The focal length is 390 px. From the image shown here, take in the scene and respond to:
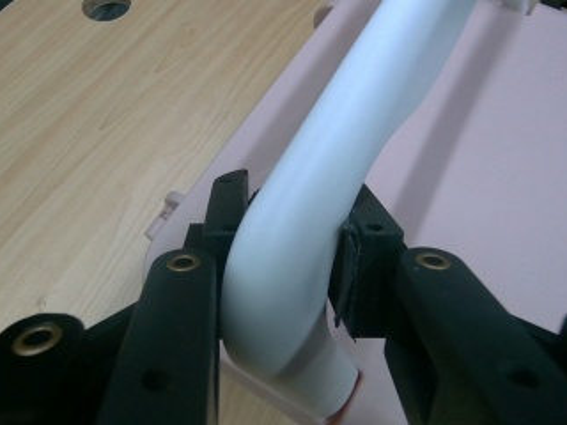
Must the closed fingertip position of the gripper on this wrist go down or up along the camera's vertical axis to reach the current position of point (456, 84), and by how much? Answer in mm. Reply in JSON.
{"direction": "up", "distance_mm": 67}

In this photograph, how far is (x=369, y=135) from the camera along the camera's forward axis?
3.72 inches

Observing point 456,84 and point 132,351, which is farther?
point 456,84

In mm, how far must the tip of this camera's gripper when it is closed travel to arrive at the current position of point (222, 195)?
15

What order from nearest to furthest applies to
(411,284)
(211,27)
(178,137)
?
1. (411,284)
2. (178,137)
3. (211,27)

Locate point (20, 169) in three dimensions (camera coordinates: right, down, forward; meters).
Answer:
(-0.216, -0.036, 0.300)

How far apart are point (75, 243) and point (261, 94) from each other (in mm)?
201

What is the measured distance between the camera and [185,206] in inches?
6.28

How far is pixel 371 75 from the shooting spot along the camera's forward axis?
0.315ft

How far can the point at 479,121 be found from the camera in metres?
0.211

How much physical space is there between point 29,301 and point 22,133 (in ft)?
0.490

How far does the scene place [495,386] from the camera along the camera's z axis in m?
0.052

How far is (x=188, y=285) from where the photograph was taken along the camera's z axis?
0.071 meters

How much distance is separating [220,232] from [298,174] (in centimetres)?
2.3

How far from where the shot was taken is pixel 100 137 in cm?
31.8

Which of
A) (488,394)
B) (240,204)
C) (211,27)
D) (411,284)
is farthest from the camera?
(211,27)

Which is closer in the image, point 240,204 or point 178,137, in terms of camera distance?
point 240,204

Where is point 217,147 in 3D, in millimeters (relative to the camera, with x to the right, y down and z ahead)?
(-57, -55, 323)

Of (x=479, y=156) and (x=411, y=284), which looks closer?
(x=411, y=284)

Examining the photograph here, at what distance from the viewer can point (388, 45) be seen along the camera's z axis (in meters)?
0.099

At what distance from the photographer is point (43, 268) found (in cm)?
26.9

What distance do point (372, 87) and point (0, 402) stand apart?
0.308ft

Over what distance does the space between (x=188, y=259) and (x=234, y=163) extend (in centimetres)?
10.0

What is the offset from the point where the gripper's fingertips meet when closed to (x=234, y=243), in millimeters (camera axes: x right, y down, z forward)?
(-9, 12, -21)

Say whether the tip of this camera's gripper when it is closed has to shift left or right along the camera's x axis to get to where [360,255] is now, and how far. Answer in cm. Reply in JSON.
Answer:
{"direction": "right", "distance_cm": 1.9}

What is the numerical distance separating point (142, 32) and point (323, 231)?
0.367 meters

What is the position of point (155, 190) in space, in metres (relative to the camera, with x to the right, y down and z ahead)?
(-0.103, -0.018, 0.302)
